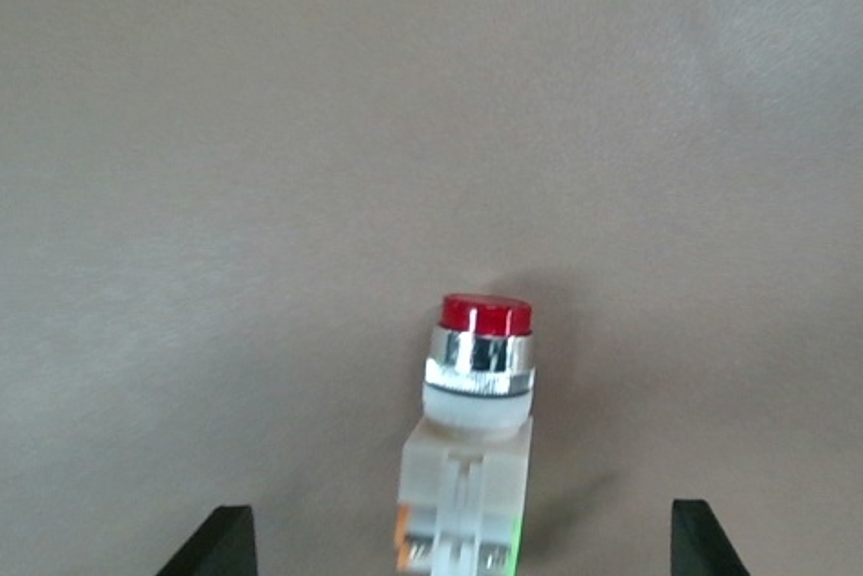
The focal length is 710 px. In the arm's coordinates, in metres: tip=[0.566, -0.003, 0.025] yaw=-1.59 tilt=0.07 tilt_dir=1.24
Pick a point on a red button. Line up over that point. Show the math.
Red button: pixel (472, 445)
Where the gripper would land: (472, 502)
Gap right in the picture ≈ 0.000 m
Gap up in the picture ≈ 0.013 m
Picture right, in the arm's axes = (cos(yaw), sin(yaw)) = (cos(-1.59), sin(-1.59)) = (-0.019, -1.000)
Picture up, in the arm's axes = (-sin(yaw), cos(yaw)) = (1.000, -0.019)
Move = gap right · picture right + gap up · picture up = 0.000 · (-0.019, -1.000) + 0.013 · (1.000, -0.019) = (0.013, 0.000) m
New position = tip + move = (0.566, -0.003) + (0.013, 0.000) = (0.579, -0.003) m
Distance to move = √(0.013² + 0.000²) = 0.013 m
Lined up already (within 0.02 m)? 0.013 < 0.02, so yes
